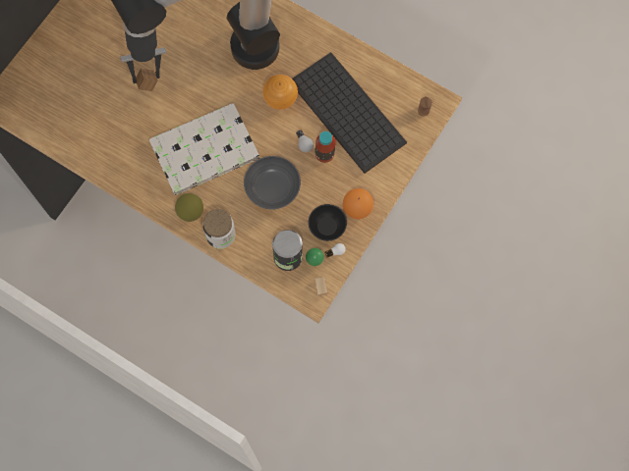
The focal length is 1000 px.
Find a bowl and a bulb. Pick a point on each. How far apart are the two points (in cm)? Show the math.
Bowl: at (327, 222), depth ≈ 236.3 cm
Bulb: at (304, 141), depth ≈ 238.7 cm
Difference across the image ≈ 20.0 cm
Depth difference = 238.7 - 236.3 = 2.4 cm
Straight-line distance = √(difference across the image² + depth difference²) = √(20.0² + 2.4²) = 20.1 cm
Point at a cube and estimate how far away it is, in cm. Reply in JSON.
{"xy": [146, 79], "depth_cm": 232.7}
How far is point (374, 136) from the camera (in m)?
2.414
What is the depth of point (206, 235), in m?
2.280
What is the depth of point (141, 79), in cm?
233.4
